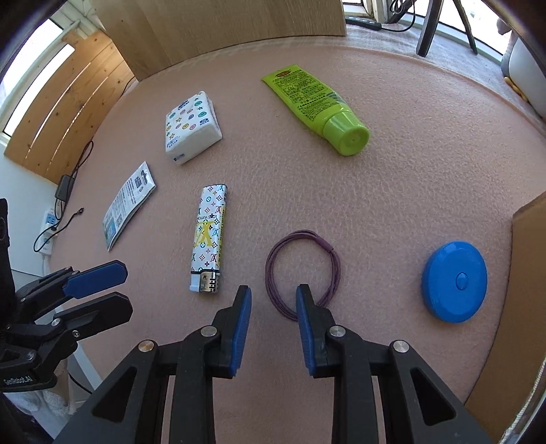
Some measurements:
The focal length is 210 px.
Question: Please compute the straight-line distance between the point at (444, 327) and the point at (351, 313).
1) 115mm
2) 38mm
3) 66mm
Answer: 3

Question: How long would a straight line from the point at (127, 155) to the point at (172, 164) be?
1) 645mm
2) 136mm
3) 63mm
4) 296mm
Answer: 2

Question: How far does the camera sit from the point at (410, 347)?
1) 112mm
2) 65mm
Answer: 2

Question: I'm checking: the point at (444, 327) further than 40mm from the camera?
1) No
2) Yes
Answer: 2

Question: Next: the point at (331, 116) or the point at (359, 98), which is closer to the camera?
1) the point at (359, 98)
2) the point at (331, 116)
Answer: 2

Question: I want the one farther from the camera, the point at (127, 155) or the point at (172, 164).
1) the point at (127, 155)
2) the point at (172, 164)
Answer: 1

